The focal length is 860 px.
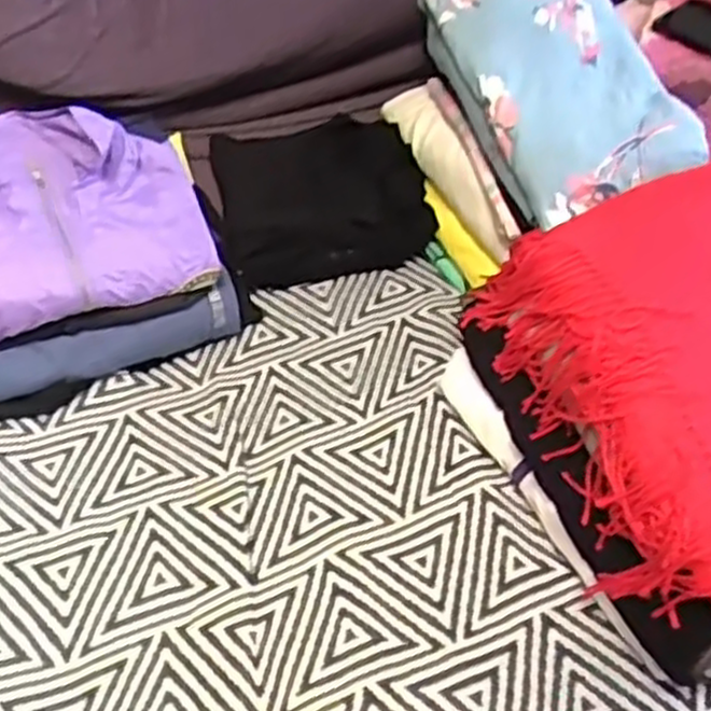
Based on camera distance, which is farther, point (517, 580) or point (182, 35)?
point (182, 35)

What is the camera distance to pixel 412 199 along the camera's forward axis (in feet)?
2.978

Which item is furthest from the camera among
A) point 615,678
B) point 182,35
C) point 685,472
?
point 182,35

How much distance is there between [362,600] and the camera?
66.4cm

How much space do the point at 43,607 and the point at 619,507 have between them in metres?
0.438

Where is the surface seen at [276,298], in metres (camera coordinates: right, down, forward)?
(-0.084, -0.060, 0.907)

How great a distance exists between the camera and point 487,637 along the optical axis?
63.6cm

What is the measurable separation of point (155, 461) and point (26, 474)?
0.110 metres

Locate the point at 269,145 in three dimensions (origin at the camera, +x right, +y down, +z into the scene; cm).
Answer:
(-9.3, -22.9, 93.5)

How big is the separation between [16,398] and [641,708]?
0.579 m

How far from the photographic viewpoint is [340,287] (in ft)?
2.990

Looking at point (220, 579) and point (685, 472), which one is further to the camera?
point (220, 579)

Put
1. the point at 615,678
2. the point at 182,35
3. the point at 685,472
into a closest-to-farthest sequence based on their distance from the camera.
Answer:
the point at 685,472 → the point at 615,678 → the point at 182,35

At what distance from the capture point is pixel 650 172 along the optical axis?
713mm

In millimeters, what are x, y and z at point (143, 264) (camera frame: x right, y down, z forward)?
(-194, -83, 786)

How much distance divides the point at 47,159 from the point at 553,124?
1.490ft

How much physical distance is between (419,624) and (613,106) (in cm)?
46.8

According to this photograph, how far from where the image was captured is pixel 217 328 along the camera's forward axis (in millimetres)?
833

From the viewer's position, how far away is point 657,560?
55.0 centimetres

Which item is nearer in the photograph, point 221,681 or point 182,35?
point 221,681

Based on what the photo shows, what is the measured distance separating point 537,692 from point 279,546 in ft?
0.748

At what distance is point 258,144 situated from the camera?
0.953 meters

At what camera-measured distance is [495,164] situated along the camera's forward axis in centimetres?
77.1
